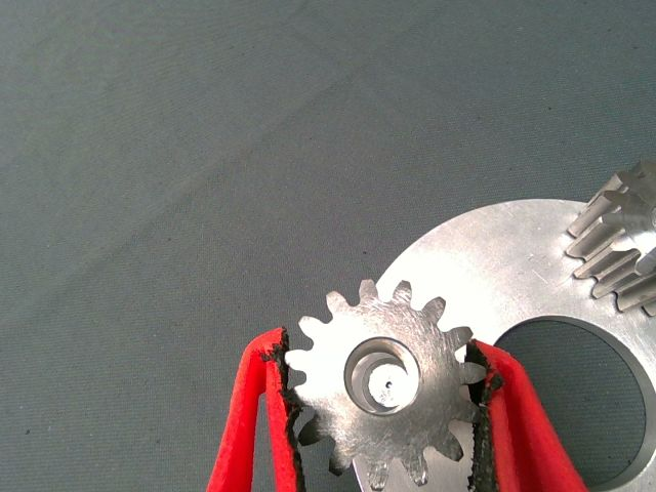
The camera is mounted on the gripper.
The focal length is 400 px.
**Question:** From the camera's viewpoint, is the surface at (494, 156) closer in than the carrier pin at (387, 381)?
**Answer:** no

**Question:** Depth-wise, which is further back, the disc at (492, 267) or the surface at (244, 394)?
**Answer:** That's the disc at (492, 267).

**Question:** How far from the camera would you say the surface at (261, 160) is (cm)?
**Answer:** Approximately 16.9 cm.

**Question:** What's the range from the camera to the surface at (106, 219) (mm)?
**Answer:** 169 mm, roughly.

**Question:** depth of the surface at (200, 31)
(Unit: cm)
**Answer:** 20.2 cm.

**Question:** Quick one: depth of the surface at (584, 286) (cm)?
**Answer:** 12.8 cm or so.

